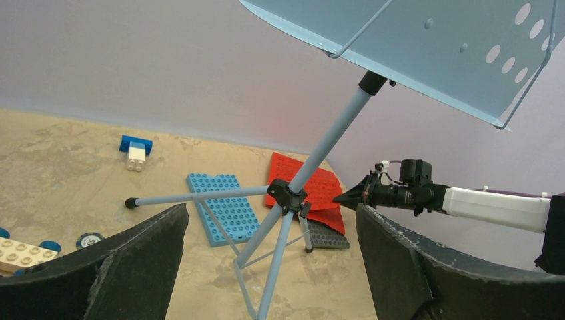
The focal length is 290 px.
Depth check: which is nearer the camera, point (161, 199) or point (347, 199)?
point (161, 199)

Tell me the distance from the viewpoint to point (94, 210). (in mm)
504

If you stretched a string from point (161, 199) straight to point (186, 234), how long would it be, in mm?
95

Along the viewing direction, how far away is point (18, 92), in mm?
586

Point (186, 234) is it farther from camera than point (456, 24)? Yes or no?
Yes.

Work out how far point (316, 297) is from the camera's viewpoint. (in mm)
612

How far is point (94, 210) to point (18, 92), in mm?
324

